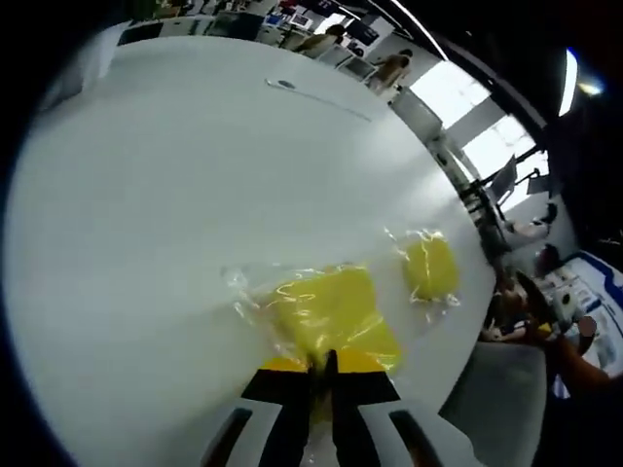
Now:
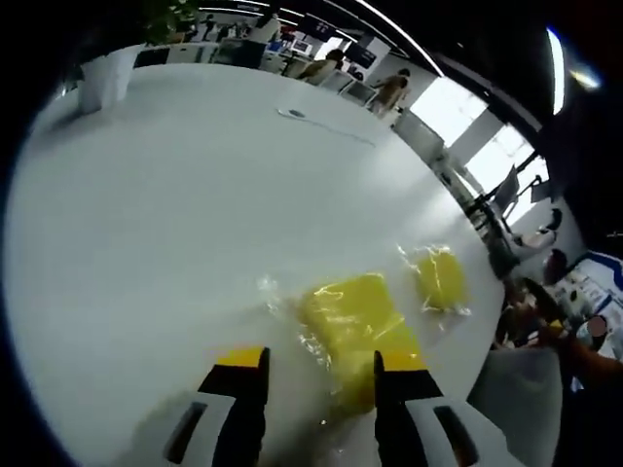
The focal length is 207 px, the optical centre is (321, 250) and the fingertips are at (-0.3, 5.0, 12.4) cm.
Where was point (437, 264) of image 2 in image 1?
[429, 252]
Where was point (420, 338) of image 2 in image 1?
[405, 330]
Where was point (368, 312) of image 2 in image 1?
[344, 311]
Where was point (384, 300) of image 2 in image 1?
[367, 293]
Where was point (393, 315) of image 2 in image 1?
[371, 315]
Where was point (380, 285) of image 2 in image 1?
[363, 278]
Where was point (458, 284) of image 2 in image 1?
[449, 273]
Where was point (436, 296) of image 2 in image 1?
[425, 286]
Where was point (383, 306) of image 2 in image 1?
[363, 302]
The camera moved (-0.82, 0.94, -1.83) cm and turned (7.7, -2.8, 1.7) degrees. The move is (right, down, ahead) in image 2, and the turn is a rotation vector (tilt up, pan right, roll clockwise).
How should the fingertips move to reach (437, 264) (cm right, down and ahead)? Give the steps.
Match in image 1: (429, 252)
Lens distortion: too large to triangulate
Estimated depth ≈ 22.9 cm
Right of the camera ≈ 14.6 cm
Down from the camera ≈ 1.7 cm
Offset = (right, down, depth) - fingertips = (14.6, 1.7, 22.9) - (-0.3, 5.0, 12.4) = (14.9, -3.3, 10.5) cm
Is that point where the fingertips would close? no
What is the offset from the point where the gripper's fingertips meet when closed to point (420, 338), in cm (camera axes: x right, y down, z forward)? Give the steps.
Match in image 1: (405, 330)
Lens distortion: too large to triangulate
Estimated depth ≈ 19.2 cm
Right of the camera ≈ 10.7 cm
Down from the camera ≈ 9.5 cm
Offset = (right, down, depth) - fingertips = (10.7, 9.5, 19.2) - (-0.3, 5.0, 12.4) = (11.0, 4.5, 6.8) cm
Is that point where the fingertips would close? no
